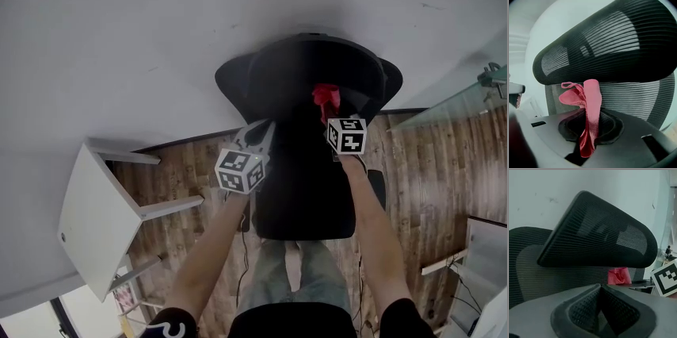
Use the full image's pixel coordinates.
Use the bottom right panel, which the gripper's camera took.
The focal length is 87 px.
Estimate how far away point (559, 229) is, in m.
0.105
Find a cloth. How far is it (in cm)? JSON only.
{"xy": [617, 277], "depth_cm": 25.2}
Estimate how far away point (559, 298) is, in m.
0.070
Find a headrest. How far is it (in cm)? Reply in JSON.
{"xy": [599, 239], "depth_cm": 19.6}
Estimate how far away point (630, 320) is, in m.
0.058
